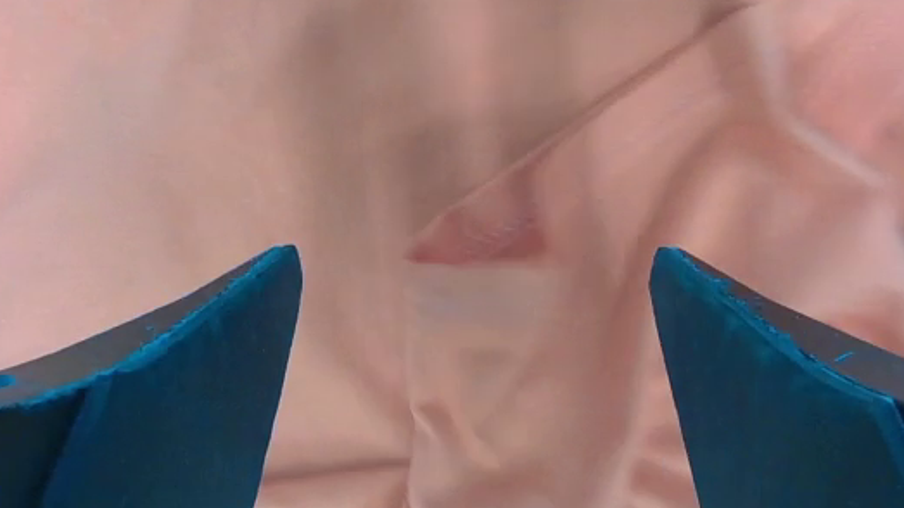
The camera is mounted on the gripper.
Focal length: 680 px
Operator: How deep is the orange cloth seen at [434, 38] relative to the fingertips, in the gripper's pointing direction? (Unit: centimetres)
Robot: 7.8 cm
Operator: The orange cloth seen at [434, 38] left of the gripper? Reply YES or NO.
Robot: YES
